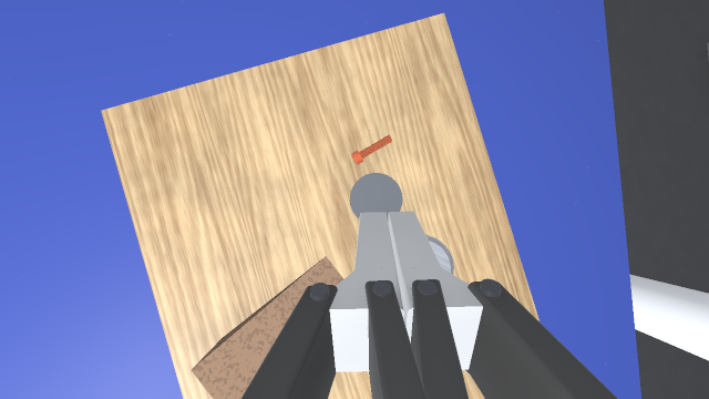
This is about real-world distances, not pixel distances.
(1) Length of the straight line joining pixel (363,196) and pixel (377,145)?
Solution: 65 mm
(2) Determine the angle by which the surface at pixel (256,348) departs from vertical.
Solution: 66°
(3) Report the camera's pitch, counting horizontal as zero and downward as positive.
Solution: 88°
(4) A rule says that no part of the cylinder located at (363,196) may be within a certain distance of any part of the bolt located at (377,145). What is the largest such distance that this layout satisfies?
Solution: 17 mm
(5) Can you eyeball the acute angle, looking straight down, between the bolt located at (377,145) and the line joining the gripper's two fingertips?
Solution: 29°
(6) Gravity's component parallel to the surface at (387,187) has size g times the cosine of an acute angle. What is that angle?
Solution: 90°
